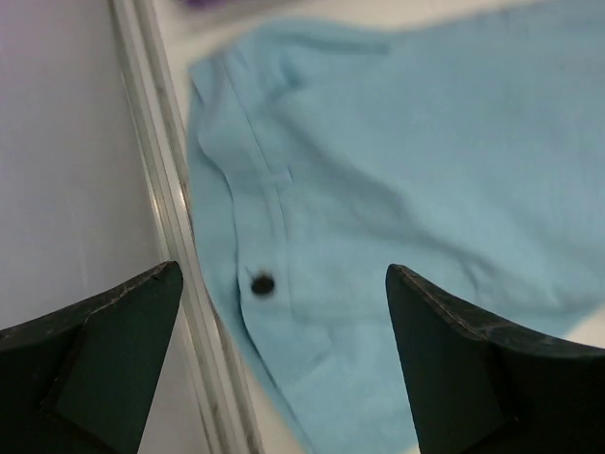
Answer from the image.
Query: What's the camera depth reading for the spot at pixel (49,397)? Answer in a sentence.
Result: The depth of the spot at pixel (49,397) is 0.071 metres.
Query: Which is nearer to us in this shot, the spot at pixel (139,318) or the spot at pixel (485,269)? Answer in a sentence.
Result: Between the spot at pixel (139,318) and the spot at pixel (485,269), the lens is nearest to the spot at pixel (139,318).
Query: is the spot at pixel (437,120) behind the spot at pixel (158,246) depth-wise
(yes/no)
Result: No.
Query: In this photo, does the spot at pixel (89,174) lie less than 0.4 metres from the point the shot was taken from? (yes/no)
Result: Yes.
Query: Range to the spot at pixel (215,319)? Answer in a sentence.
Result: The depth of the spot at pixel (215,319) is 0.334 metres.
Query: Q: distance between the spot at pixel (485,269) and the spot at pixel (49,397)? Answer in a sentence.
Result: The vector from the spot at pixel (485,269) to the spot at pixel (49,397) has a length of 0.310 metres.
